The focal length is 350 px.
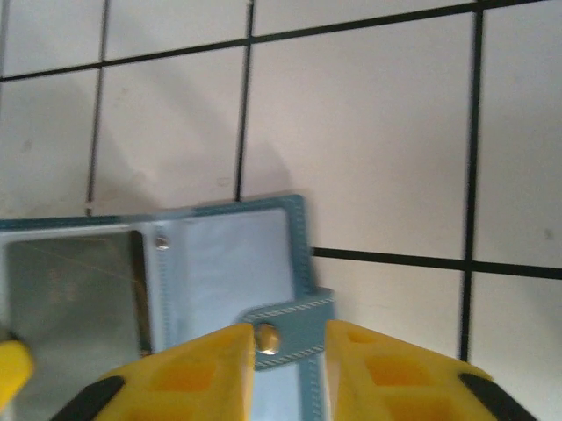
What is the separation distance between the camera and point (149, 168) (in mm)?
188

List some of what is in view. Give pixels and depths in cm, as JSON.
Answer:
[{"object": "card holder", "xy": [228, 264], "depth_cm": 16.5}, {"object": "snap strap", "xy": [290, 328], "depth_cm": 13.6}]

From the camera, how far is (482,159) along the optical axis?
129mm

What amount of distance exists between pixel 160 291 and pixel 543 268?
16.2cm

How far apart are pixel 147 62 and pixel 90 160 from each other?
0.066 meters

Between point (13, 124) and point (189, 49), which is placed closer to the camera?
point (189, 49)

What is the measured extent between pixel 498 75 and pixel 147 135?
166 millimetres

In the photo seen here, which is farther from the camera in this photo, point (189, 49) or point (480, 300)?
point (189, 49)

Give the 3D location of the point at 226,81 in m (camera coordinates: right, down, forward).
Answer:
(-0.027, -0.067, 0.173)

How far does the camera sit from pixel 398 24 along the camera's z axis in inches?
5.64

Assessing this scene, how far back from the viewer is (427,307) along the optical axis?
5.23 inches

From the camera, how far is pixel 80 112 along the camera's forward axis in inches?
8.31

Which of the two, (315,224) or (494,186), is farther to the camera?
(315,224)

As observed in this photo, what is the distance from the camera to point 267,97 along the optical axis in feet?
0.538

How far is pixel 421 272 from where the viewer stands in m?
0.134

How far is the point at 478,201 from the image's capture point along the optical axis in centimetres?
12.8

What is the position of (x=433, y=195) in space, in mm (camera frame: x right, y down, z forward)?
(59, -7, 134)

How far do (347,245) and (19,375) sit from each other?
0.150m
